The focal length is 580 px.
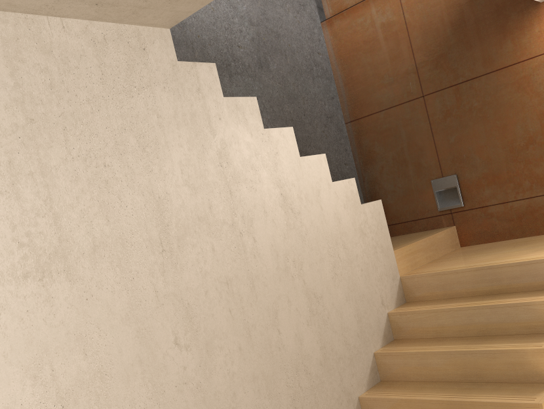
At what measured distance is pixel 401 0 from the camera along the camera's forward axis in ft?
15.5

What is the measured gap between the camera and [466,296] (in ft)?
11.9

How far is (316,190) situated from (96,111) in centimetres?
144

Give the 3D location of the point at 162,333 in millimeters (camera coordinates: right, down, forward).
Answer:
(-467, 553, 2485)

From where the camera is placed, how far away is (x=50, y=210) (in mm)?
2232

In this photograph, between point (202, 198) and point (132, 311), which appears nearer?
point (132, 311)

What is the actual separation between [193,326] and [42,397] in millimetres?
720

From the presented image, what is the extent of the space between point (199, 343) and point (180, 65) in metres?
1.33

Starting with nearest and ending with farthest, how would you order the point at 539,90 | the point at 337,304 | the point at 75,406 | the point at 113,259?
1. the point at 75,406
2. the point at 113,259
3. the point at 337,304
4. the point at 539,90

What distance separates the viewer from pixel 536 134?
4162 mm

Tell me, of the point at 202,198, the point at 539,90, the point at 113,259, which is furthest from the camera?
the point at 539,90

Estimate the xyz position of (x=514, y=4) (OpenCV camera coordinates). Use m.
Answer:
(1.73, -1.42, 4.14)

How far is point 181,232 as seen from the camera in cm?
266

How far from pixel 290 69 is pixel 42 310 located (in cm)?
321

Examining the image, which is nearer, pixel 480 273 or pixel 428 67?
pixel 480 273

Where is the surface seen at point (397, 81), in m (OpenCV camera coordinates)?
(1.04, -1.02, 4.83)

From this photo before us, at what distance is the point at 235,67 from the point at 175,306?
90.4 inches

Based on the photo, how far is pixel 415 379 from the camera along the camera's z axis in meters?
3.38

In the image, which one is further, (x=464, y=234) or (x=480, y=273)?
(x=464, y=234)

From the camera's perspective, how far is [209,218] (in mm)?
2797

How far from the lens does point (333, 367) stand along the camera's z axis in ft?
10.7

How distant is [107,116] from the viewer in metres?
2.50

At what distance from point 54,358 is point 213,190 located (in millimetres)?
1088
